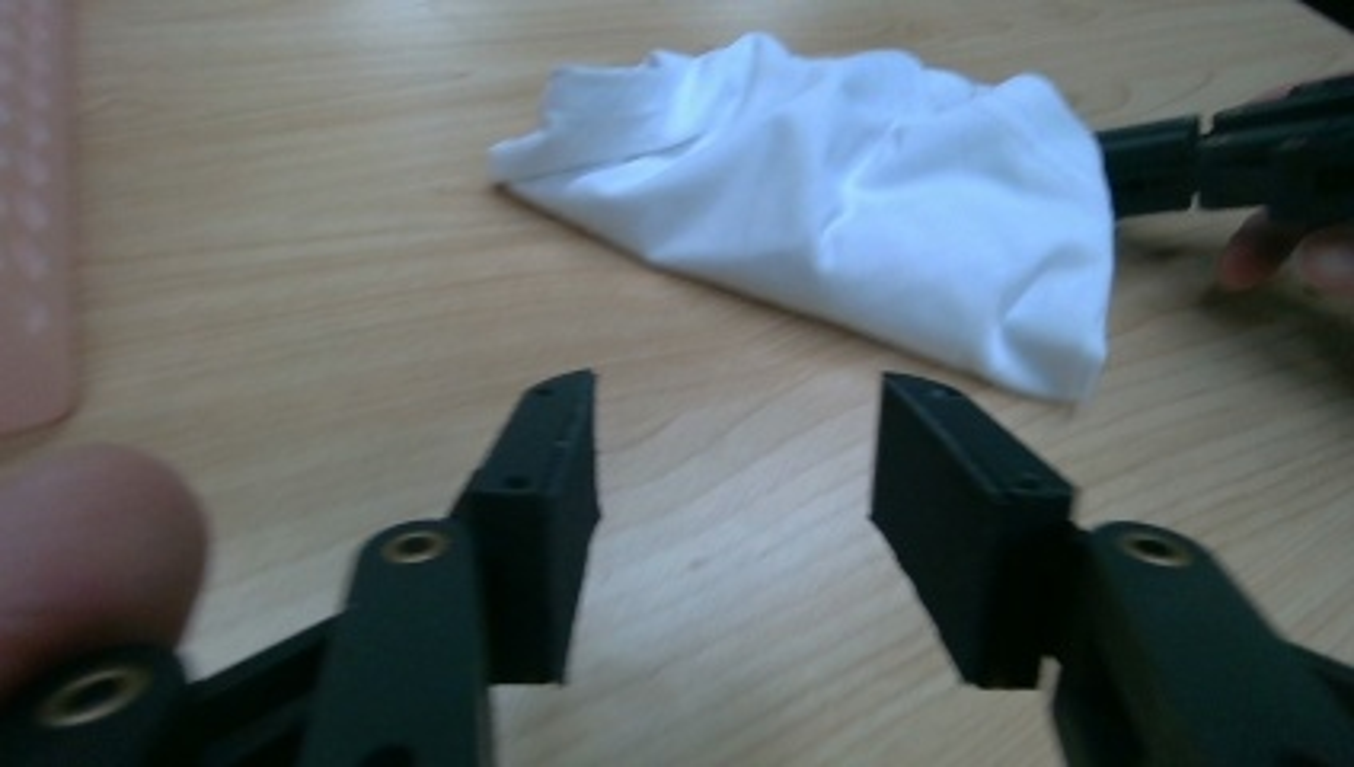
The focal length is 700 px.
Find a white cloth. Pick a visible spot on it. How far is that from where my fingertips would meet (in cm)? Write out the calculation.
Where the fingertips would meet: pixel (736, 429), depth ≈ 11.4 cm
White cloth: pixel (876, 190), depth ≈ 19.0 cm
Forward = object depth - fingertip depth = 19.0 - 11.4 = 7.6 cm
Right of the fingertips ≈ 4.5 cm
Down from the fingertips ≈ -6.1 cm
Straight-line distance = √(forward² + right² + down²) = √(7.6² + 4.5² + (-6.1)²) = 10.7 cm
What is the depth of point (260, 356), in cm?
16.3
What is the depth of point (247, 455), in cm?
14.8
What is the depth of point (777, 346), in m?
0.19
